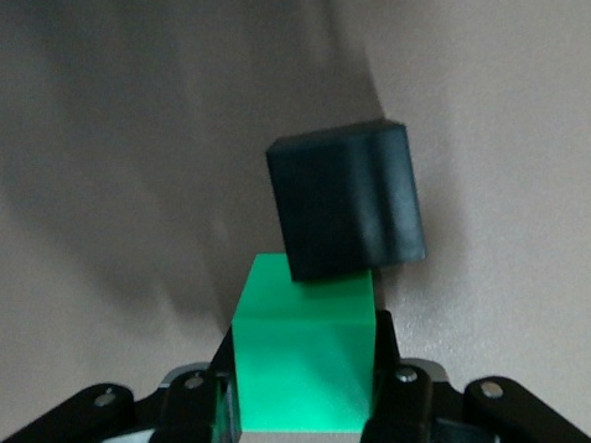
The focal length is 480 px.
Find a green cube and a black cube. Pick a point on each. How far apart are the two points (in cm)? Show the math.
Green cube: pixel (304, 334), depth: about 11.2 cm
Black cube: pixel (342, 180), depth: about 11.5 cm
Gap in the image plane: about 3.7 cm
Depth gap = 11.5 - 11.2 = 0.3 cm
Total distance = sqrt(gap in the image plane^2 + depth gap^2) = sqrt(3.7^2 + 0.3^2) = 3.7 cm
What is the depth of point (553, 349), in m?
0.161
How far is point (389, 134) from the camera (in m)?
0.114
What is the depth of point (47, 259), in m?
0.149
